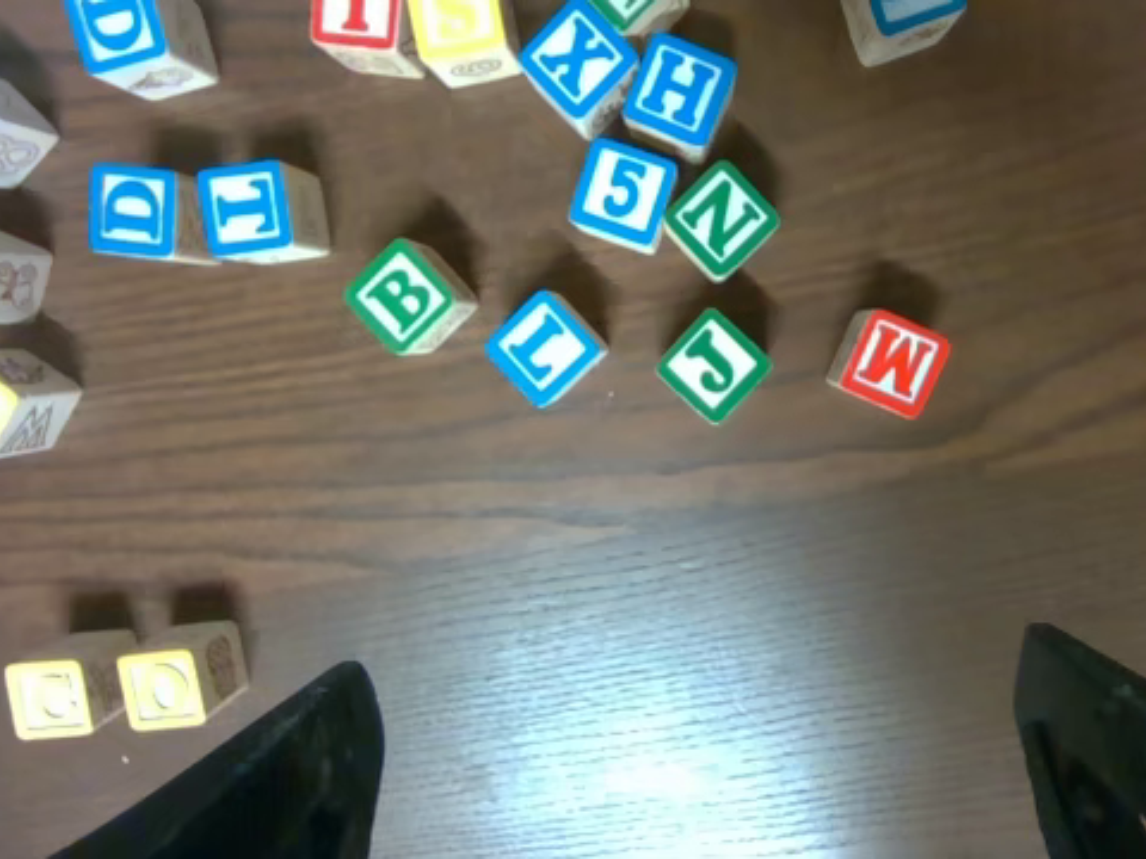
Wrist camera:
[INFO] width of the blue block at pixel <624, 189>: 3 cm
[INFO] 3D distance between the wooden block at pixel <63, 681> and the blue block at pixel <624, 189>: 28 cm
[INFO] the blue block at pixel <624, 189> camera range: 26 cm
[INFO] distance from camera to the wooden block at pixel <63, 681>: 29 cm
